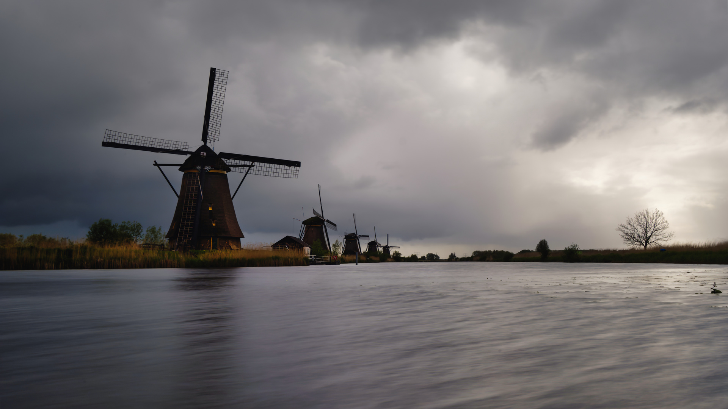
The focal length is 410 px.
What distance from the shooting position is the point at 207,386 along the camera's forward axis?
282cm

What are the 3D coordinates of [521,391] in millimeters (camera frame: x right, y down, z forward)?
(978, 1165, 2576)

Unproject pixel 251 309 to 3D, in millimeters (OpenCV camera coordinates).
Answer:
(-1975, 1835, 7262)

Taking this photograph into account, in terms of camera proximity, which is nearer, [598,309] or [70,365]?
[70,365]

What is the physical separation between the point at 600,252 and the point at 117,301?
56.9 m

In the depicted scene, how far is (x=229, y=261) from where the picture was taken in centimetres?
3106

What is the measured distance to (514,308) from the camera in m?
7.20

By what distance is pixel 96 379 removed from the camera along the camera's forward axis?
297 cm

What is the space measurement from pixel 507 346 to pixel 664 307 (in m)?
4.58

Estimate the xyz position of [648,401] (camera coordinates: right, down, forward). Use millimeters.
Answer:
(1614, 1120, 2350)

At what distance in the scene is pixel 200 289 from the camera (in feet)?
37.9

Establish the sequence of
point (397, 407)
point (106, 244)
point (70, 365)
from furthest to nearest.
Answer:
point (106, 244)
point (70, 365)
point (397, 407)

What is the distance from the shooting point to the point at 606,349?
3.78 metres

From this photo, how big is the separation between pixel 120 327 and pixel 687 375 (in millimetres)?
5931

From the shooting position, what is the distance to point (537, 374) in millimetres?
2959

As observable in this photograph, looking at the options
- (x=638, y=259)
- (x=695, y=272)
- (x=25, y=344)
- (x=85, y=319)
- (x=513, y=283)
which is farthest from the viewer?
(x=638, y=259)

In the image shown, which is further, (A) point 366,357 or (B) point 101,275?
(B) point 101,275

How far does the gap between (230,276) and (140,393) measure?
680 inches

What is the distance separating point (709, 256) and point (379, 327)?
4523 centimetres

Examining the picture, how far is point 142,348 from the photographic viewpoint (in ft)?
13.4

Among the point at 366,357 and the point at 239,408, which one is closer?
the point at 239,408

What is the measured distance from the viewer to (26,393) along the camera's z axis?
269 centimetres

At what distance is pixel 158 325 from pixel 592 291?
989 centimetres
